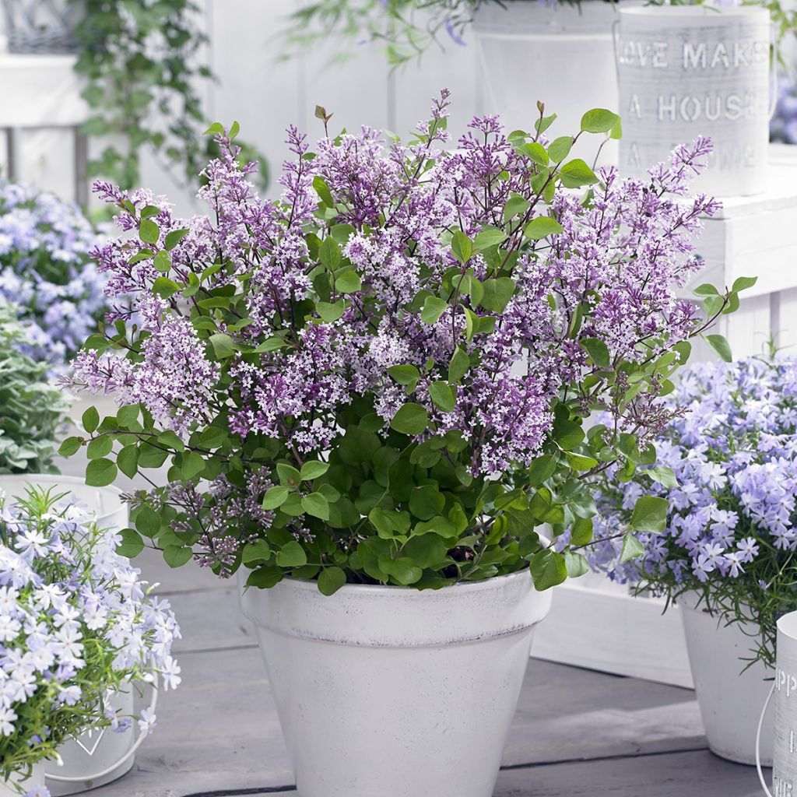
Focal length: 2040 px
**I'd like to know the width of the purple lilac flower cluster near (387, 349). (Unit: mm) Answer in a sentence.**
In reality, the purple lilac flower cluster near (387, 349) is 513 mm wide.

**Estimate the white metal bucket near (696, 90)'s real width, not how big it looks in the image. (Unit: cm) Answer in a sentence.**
Side to side, the width of the white metal bucket near (696, 90) is about 15.7 cm.

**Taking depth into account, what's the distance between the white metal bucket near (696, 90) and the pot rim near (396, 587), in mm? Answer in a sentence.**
As the crow flies, the white metal bucket near (696, 90) to the pot rim near (396, 587) is 681 mm.

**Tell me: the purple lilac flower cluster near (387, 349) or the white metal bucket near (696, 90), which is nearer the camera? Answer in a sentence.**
Comparing the purple lilac flower cluster near (387, 349) and the white metal bucket near (696, 90), the smaller distance from the camera belongs to the purple lilac flower cluster.

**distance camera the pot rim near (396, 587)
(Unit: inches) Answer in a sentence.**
Measured from the camera, the pot rim near (396, 587) is 64.2 in away.

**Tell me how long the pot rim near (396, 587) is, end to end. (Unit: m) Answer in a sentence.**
At full length, the pot rim near (396, 587) measures close to 0.232 m.

